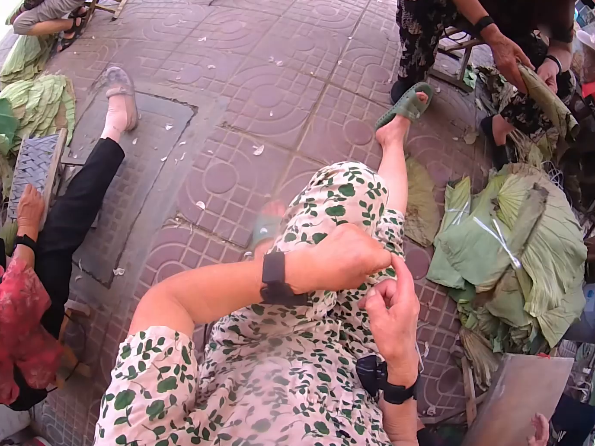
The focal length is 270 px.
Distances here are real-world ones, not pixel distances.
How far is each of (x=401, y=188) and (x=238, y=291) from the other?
20.10 inches

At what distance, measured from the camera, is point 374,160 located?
0.80m

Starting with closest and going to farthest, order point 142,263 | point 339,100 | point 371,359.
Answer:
1. point 371,359
2. point 142,263
3. point 339,100

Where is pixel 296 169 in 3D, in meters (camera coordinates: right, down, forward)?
(-0.003, -0.154, 0.755)

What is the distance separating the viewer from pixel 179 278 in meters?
0.29

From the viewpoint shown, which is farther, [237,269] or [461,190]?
[461,190]

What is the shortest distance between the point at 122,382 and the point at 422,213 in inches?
33.09

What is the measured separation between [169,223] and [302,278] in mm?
527

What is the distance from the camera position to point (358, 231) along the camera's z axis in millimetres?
339

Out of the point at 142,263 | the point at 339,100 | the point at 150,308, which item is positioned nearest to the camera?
the point at 150,308

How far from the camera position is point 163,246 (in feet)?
2.21

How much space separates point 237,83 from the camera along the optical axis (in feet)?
2.64

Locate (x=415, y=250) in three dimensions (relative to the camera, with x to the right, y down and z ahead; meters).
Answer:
(0.360, 0.082, 0.753)

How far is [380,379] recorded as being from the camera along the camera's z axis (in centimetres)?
31.8

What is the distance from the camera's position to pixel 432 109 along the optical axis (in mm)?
908

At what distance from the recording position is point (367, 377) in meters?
0.34

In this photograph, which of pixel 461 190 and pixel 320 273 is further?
pixel 461 190

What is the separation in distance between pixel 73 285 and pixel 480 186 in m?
1.54

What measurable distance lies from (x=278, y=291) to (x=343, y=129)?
2.133 feet

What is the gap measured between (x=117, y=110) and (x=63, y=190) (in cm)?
38.3

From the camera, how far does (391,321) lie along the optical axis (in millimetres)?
292

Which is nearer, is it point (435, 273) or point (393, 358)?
point (393, 358)

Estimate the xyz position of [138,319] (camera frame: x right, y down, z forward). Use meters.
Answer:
(-0.172, 0.105, 0.239)
